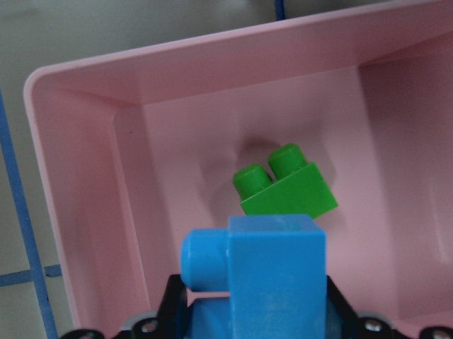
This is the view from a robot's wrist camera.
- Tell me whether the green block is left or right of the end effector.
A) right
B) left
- A) right
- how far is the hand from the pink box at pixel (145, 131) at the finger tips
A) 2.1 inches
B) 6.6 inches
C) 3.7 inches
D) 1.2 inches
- B) 6.6 inches
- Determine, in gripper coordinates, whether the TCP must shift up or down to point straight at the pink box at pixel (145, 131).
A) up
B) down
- A) up
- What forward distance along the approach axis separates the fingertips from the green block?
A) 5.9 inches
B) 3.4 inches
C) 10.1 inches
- B) 3.4 inches
